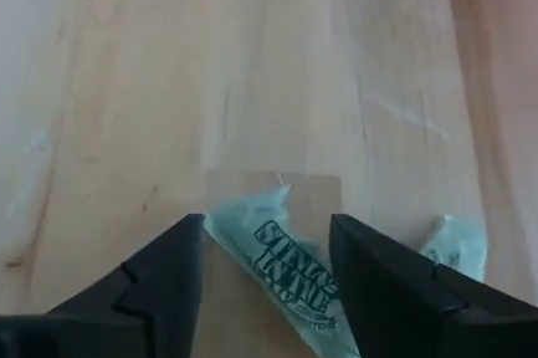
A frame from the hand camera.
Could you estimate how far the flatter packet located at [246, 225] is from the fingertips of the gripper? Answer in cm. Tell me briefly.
The distance separating the flatter packet located at [246, 225] from the fingertips is 0.8cm.
